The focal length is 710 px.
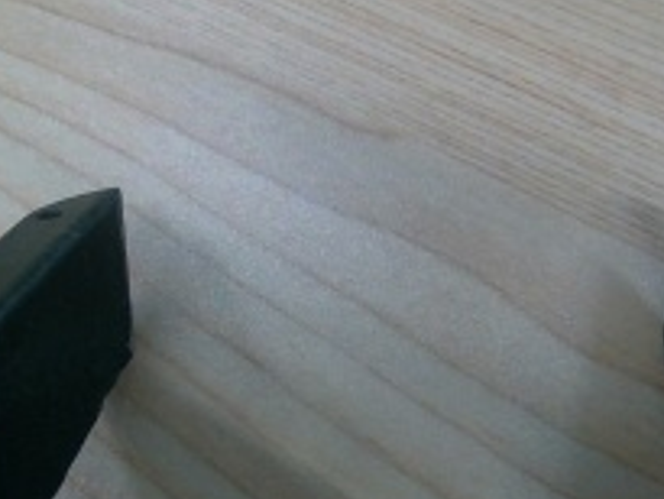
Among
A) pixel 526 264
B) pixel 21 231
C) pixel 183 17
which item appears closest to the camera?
pixel 21 231

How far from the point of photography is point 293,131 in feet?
0.39

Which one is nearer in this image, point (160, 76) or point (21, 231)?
point (21, 231)

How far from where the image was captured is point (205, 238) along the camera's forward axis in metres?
0.11

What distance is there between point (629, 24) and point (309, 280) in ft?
0.25

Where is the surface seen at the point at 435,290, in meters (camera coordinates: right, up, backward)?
(0.015, -0.006, -0.106)

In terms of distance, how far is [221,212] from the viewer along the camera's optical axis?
4.37 inches

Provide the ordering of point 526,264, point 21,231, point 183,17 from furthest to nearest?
point 183,17 > point 526,264 > point 21,231

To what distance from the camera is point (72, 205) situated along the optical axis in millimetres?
84

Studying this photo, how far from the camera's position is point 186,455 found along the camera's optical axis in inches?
3.78

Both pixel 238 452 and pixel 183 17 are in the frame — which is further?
pixel 183 17

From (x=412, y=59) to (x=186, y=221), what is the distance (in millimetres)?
49

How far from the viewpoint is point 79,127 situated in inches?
4.63

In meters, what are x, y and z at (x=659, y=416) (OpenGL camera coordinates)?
(0.045, -0.023, -0.098)

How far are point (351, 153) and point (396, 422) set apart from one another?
44 mm

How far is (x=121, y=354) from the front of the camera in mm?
98

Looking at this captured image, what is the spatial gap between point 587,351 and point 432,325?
0.073 feet

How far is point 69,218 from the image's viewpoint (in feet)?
0.26

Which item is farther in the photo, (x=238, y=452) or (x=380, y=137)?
(x=380, y=137)

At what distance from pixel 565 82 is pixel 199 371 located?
7.8 cm

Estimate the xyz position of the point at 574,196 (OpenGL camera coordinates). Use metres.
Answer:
(0.039, 0.009, -0.112)

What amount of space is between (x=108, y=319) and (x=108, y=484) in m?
0.03

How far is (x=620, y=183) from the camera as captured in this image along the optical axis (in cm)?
11.3
